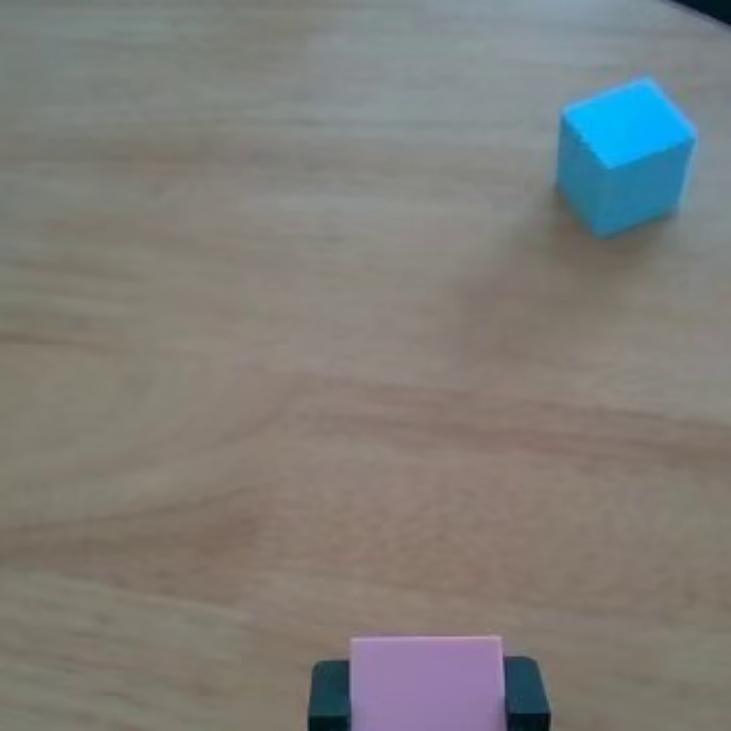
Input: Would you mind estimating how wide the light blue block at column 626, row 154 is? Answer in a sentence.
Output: To fit around the light blue block at column 626, row 154, the fingers should spread 4.6 cm.
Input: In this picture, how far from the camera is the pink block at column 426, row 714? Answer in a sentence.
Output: Looking through the camera, the pink block at column 426, row 714 is about 16.1 cm away.
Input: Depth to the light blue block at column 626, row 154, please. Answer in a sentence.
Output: From the viewpoint of this photo, the light blue block at column 626, row 154 is 25.5 cm away.
